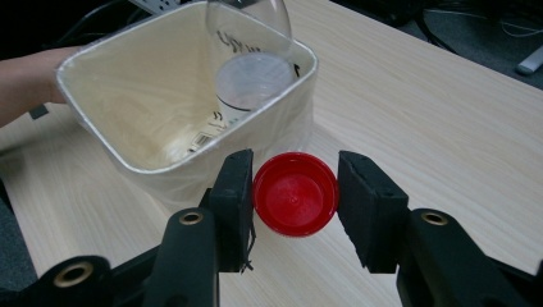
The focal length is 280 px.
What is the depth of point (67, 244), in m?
0.277
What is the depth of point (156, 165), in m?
0.320
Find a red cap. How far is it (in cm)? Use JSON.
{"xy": [295, 193], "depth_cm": 9.7}
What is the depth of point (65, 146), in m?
0.353
